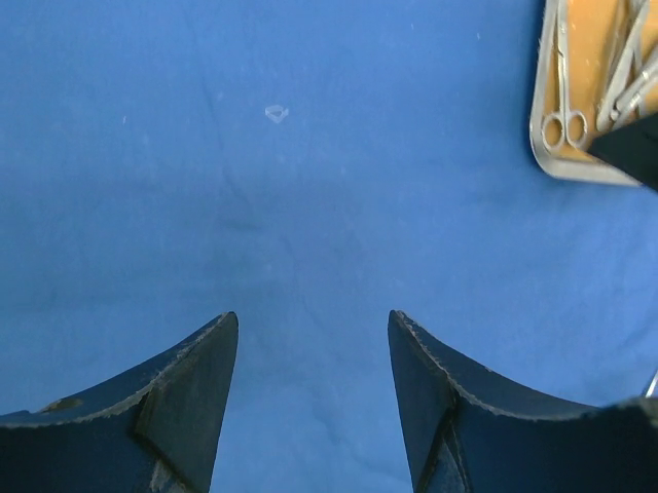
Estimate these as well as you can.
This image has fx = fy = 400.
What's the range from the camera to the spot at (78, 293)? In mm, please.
It's roughly 197 millimetres from the lens.
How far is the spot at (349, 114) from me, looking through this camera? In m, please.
Its depth is about 0.244 metres.
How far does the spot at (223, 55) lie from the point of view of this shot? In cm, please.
20.9 centimetres from the camera.
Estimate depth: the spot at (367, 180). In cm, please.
The spot at (367, 180) sits about 25.4 centimetres away.
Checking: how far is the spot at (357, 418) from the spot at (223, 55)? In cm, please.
Around 23.7 centimetres.
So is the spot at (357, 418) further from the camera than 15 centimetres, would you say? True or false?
True
